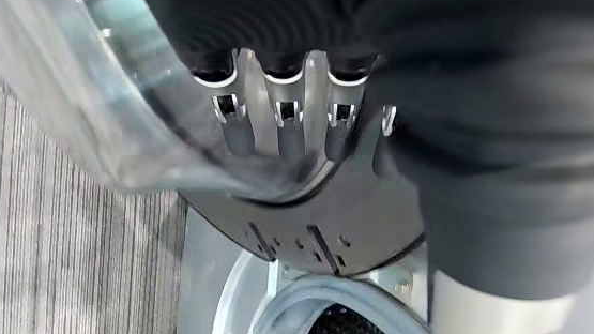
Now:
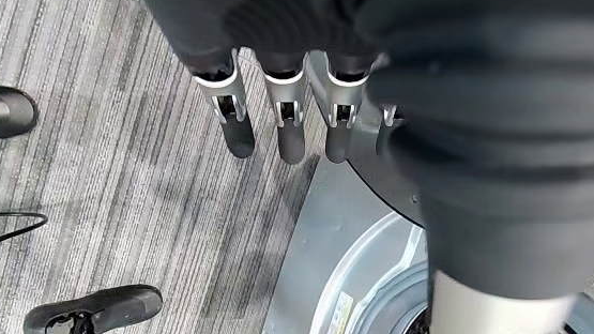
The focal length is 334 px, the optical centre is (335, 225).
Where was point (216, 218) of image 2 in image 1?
[81, 287]
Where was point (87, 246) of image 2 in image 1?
out of view
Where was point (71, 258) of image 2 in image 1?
out of view
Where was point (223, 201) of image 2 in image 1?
[84, 267]
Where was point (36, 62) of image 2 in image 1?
out of view
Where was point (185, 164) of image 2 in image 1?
[22, 238]
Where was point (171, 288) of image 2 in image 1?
out of view
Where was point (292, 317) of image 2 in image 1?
out of view
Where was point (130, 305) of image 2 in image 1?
out of view
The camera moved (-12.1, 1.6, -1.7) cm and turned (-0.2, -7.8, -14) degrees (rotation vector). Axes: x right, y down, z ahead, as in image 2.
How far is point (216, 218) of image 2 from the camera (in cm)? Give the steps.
In image 1: (81, 287)
Lens distortion: small
With the camera's turn undone = (81, 287) rotated by (0.2, 7.8, 14) degrees = (140, 228)
Disparity in x = 140 − 216 = -76 px
Pixels from centre = 140 − 335 = -195 px
Depth = (focal length × move right − pixels from centre × move ahead) / disparity = (334 × (-12.1) − (-195) × (-1.7)) / (-76) = (-4041.4 − 331.5) / (-76) = -4372.9 / (-76) = 57.5 cm
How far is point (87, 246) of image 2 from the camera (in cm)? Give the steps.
In image 1: out of view, so can't triangulate
Depth by eye ≈ 49.5 cm
